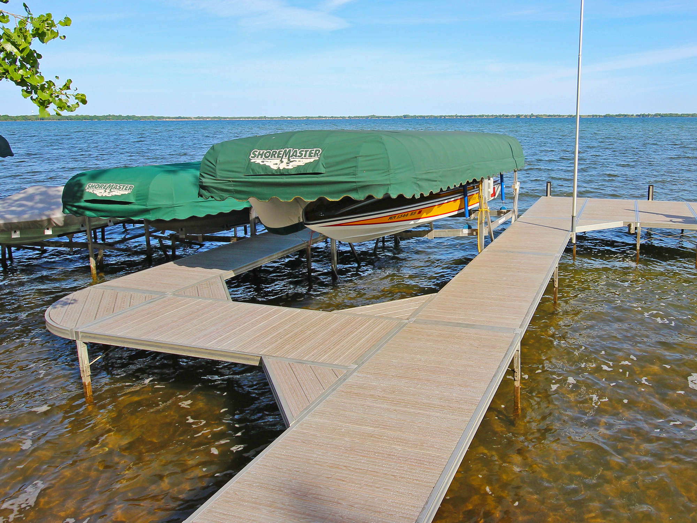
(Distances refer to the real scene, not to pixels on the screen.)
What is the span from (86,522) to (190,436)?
147 centimetres

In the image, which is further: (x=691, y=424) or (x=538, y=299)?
(x=538, y=299)

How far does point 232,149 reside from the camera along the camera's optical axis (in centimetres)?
818

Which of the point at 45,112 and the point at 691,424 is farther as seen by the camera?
the point at 691,424

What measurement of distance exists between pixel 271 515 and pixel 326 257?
11.4m

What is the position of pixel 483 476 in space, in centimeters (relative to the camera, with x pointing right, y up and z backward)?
(136, -216, -541)

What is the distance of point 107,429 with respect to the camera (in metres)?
6.34

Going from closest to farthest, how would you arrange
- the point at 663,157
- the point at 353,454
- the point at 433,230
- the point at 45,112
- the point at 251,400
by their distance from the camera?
the point at 353,454, the point at 45,112, the point at 251,400, the point at 433,230, the point at 663,157

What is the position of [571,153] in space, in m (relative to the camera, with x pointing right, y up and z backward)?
(20.08, 9.70, -48.59)

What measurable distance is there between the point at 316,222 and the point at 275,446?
6.07m

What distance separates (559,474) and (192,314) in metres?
4.92

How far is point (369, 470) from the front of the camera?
3.86 meters

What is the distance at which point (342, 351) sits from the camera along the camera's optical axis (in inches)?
237

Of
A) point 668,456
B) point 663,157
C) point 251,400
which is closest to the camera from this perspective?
point 668,456

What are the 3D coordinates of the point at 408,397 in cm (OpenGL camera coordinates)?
(54, -122, -485)

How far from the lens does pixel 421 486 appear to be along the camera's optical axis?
3668mm

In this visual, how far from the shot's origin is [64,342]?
8.96 m

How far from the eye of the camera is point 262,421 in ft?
21.4

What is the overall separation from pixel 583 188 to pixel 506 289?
70.3ft

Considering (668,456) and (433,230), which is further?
(433,230)

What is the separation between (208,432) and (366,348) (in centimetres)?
210

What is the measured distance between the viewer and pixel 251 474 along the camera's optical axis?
12.8 ft

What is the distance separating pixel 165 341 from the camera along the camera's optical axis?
6.36m
